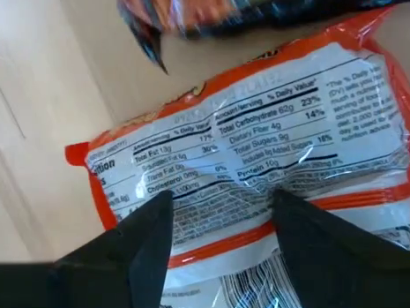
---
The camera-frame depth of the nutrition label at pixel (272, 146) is 9.8cm.
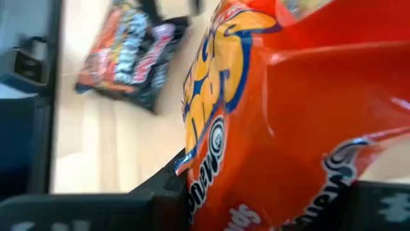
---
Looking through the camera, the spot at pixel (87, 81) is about 24.9cm away.
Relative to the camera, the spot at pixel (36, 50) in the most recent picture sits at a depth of 31.3cm.
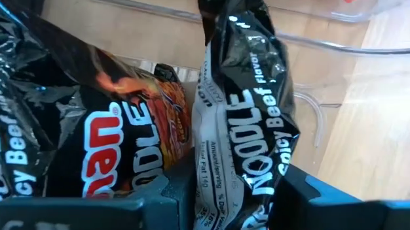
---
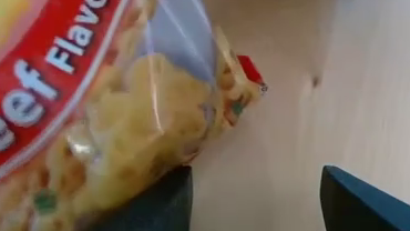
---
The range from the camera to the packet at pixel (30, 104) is 7.2cm.
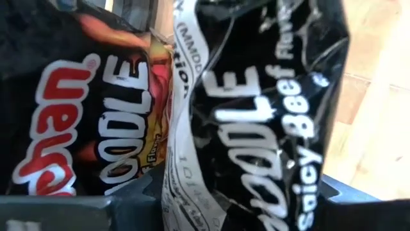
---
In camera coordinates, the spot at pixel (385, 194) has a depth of 13.6cm.
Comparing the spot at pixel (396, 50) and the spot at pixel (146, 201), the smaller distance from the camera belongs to the spot at pixel (146, 201).
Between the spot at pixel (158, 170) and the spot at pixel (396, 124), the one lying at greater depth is the spot at pixel (396, 124).
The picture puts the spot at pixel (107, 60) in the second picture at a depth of 24.2cm.
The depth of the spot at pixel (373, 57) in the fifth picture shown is 12.5cm.
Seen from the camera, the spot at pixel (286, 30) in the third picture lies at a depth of 16.3cm.
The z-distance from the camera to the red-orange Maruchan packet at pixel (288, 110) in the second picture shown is 5.3cm.
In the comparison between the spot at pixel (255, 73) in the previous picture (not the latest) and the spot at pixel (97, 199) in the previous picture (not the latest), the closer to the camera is the spot at pixel (97, 199) in the previous picture (not the latest).
